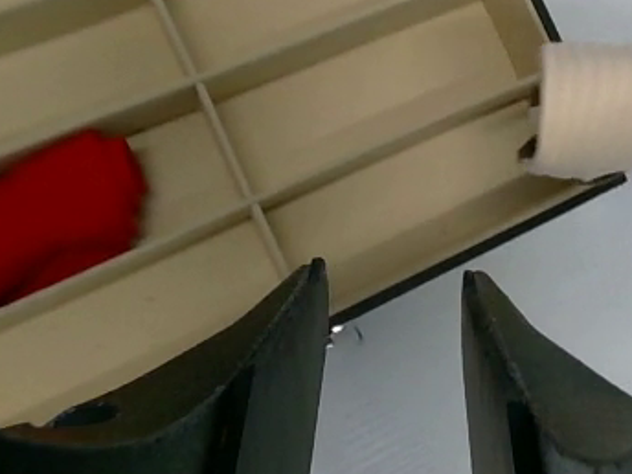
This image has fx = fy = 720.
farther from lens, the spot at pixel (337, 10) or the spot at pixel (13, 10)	spot at pixel (337, 10)
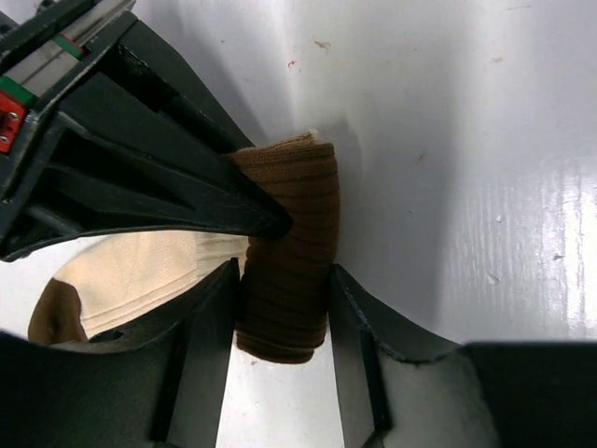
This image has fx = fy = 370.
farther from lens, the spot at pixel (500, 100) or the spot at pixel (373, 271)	spot at pixel (373, 271)
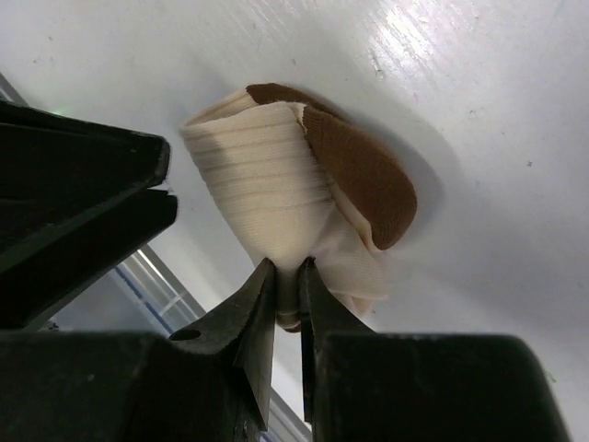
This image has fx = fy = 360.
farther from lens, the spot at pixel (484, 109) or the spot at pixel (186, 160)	spot at pixel (186, 160)
